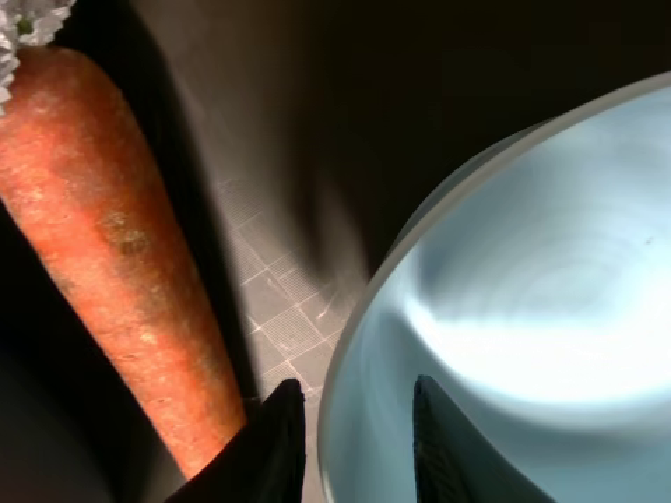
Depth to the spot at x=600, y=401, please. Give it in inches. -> 4.9 inches
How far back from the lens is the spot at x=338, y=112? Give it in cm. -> 10.2 centimeters
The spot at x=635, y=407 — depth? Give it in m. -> 0.125 meters
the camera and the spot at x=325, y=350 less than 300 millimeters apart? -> Yes
